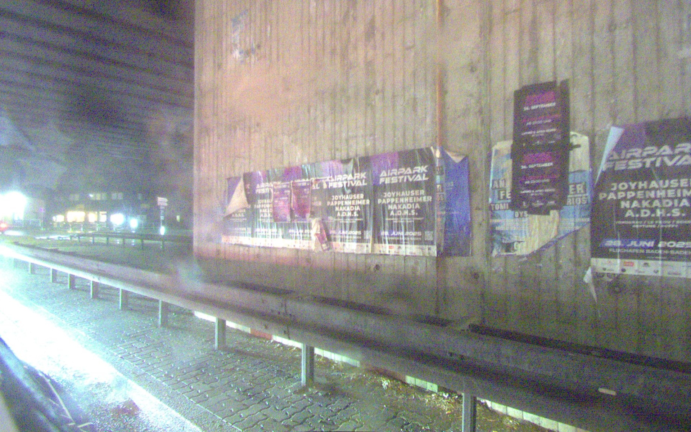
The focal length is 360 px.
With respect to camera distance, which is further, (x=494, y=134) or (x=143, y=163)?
(x=143, y=163)

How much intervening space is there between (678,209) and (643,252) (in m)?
0.27

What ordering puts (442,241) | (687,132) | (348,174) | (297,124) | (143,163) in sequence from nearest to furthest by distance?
(687,132), (442,241), (348,174), (297,124), (143,163)

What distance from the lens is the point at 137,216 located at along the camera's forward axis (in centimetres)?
5686

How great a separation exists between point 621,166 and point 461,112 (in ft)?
3.46

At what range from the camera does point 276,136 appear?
155 inches

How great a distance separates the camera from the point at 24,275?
29.2 ft

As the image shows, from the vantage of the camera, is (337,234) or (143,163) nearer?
(337,234)

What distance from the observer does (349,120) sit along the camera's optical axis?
3285 millimetres

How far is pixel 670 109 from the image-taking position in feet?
6.34

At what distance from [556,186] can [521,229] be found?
337 millimetres

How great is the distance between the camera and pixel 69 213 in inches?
2338

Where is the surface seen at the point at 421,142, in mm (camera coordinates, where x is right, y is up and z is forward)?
(646, 554, 2845)

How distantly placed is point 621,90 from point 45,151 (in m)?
23.3

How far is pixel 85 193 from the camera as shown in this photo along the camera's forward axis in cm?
5846

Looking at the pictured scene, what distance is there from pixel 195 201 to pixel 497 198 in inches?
158

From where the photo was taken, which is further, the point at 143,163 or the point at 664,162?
the point at 143,163

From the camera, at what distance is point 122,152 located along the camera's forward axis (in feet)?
61.5

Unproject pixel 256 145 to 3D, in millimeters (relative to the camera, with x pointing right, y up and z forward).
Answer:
(-968, 776, 4167)

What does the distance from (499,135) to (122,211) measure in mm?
64556

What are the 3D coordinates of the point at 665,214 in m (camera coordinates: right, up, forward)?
(1.74, 0.00, 1.92)

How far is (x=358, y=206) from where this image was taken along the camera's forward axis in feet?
10.5

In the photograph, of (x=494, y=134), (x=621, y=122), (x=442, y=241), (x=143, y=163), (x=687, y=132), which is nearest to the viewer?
(x=687, y=132)
